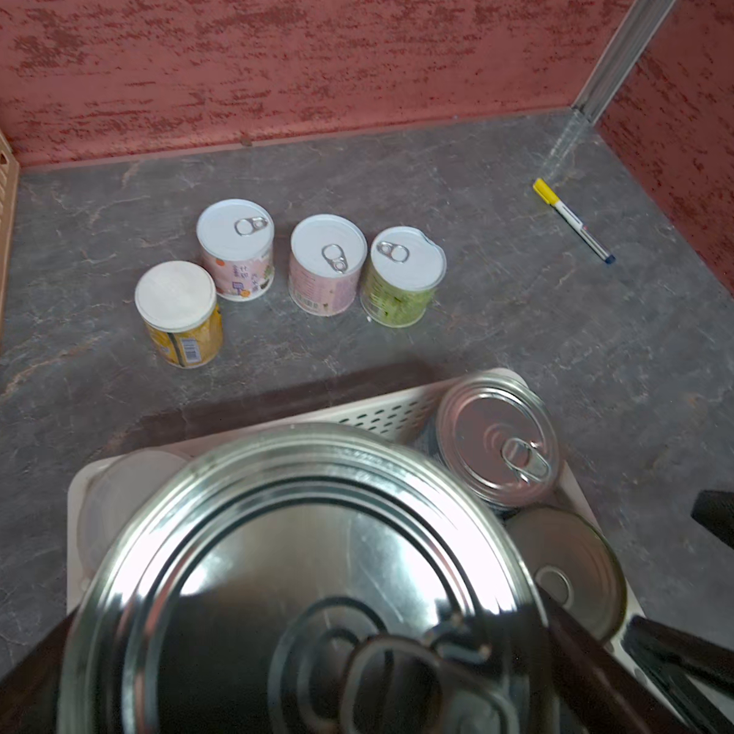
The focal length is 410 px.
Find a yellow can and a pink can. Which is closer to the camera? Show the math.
Yellow can: at (175, 296), depth ≈ 34.9 cm
Pink can: at (330, 248), depth ≈ 40.6 cm
Depths: 34.9 < 40.6
Answer: yellow can
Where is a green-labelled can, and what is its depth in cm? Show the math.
Location: (408, 261)
Edges: (367, 270), (438, 284)
Span in pixels = √((438 - 367)² + (284 - 270)²) = 72 px
Actual span ≈ 6.9 cm
Depth = focal length × actual span / span in pixels = 410 × 6.9 / 72 = 39.3 cm
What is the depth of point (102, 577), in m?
0.071
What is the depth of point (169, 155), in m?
0.536
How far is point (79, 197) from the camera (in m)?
0.491
